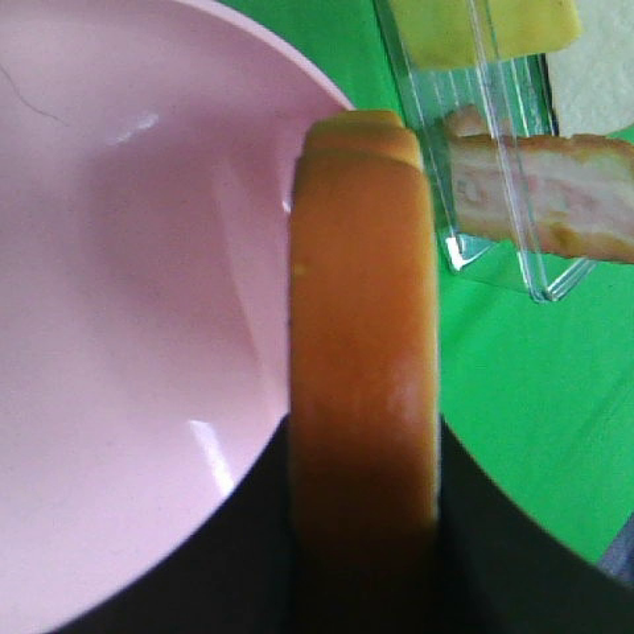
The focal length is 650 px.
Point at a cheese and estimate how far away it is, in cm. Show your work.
Location: (363, 303)
Endpoints: (291, 377), (437, 377)
Size in the image = 437 - 291 = 146 px
Physical size ≈ 1.7 cm
Distance = focal length · physical size / size in the image = 650 · 1.7 / 146 = 7.6 cm
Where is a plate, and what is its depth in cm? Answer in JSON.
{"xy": [119, 138], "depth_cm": 17.5}
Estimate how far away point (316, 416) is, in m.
0.073
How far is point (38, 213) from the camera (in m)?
0.164
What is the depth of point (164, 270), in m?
0.189
